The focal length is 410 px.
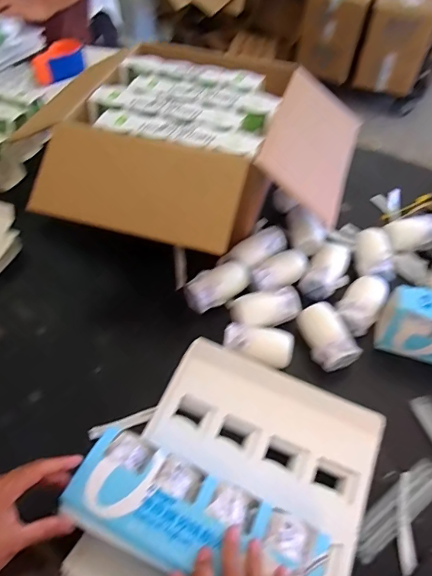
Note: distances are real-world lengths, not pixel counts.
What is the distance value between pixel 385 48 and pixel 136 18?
1.392 m

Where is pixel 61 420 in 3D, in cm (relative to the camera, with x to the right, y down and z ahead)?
(-21.2, 18.1, 56.6)

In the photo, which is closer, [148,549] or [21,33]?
[148,549]

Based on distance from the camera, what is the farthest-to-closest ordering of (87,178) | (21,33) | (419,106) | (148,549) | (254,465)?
1. (419,106)
2. (21,33)
3. (87,178)
4. (254,465)
5. (148,549)

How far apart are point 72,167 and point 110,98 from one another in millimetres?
176

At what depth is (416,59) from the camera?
206.2 centimetres

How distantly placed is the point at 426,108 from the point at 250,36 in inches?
41.92

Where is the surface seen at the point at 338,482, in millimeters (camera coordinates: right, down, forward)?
(151, 240, 509)

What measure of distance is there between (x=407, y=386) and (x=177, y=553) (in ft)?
1.856

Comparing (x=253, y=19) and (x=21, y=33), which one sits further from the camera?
(x=253, y=19)

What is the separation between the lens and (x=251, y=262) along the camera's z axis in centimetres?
70.2

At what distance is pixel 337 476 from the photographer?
51.1 centimetres

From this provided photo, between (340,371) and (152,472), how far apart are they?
323 mm

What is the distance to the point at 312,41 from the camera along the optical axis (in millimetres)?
2169

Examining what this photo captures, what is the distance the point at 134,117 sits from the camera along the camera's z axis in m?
0.668

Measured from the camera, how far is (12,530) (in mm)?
384

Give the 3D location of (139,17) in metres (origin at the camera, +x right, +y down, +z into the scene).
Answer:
(-0.451, -1.592, 2.425)

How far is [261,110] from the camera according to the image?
690 mm

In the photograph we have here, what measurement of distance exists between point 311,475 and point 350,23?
7.369 feet

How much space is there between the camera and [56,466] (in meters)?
0.426

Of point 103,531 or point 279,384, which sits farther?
point 279,384

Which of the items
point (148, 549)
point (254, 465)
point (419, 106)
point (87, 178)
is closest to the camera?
point (148, 549)

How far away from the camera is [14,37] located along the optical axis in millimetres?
1114
